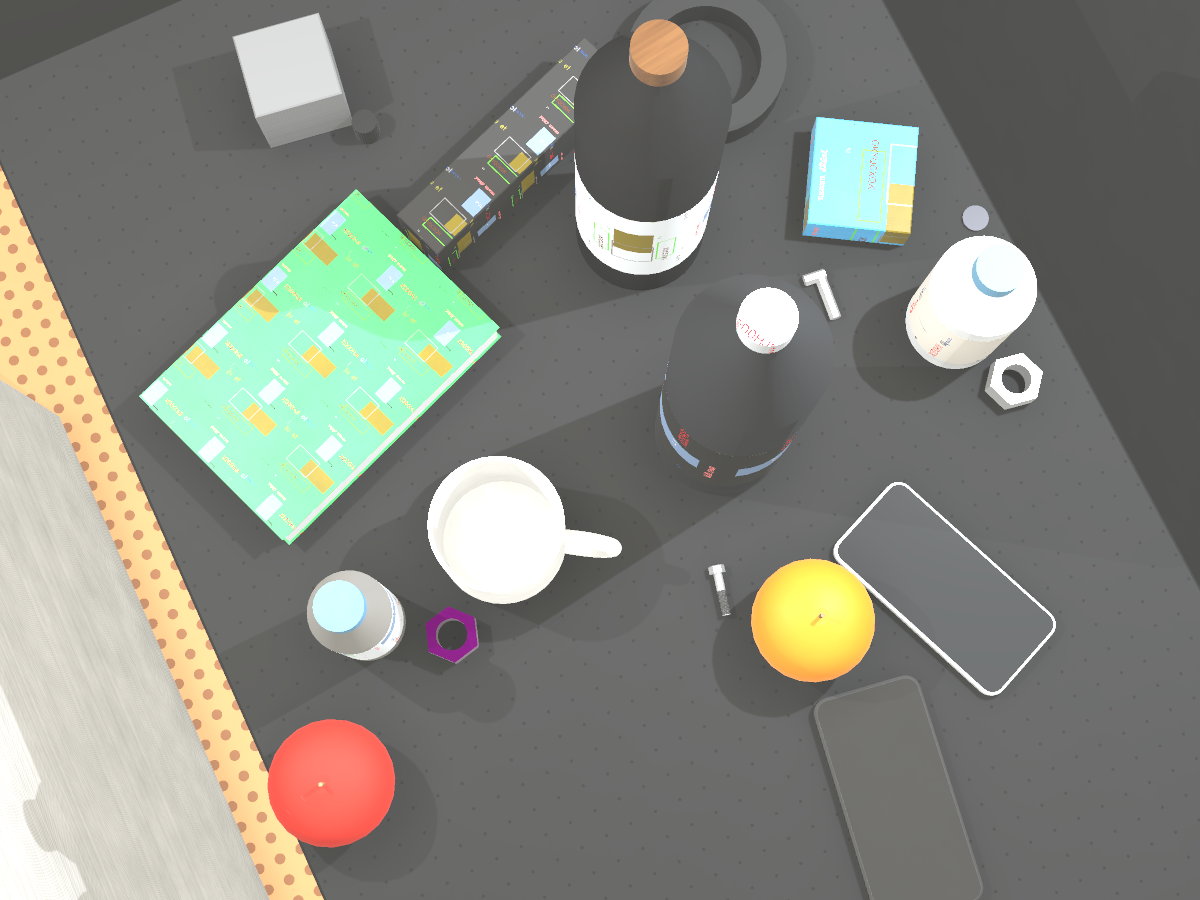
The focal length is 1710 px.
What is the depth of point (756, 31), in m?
1.18
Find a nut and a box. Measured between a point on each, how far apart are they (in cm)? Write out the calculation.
Nut: at (1027, 373), depth ≈ 114.9 cm
Box: at (860, 181), depth ≈ 115.3 cm
Gap in the image plane ≈ 17.2 cm
Depth gap = 115.3 - 114.9 = 0.4 cm
Straight-line distance = √(gap in the image plane² + depth gap²) = √(17.2² + 0.4²) = 17.2 cm
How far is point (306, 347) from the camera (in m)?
1.13
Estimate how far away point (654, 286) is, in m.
1.16
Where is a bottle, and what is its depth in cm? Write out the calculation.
Position in the image: (971, 302)
Edges: (934, 267), (1005, 338)
Span in the image = √((1005 - 934)² + (338 - 267)²) = 100 px
Real span ≈ 6.2 cm
Depth = focal length × real span / span in the image = 1710 × 6.2 / 100 = 106.0 cm
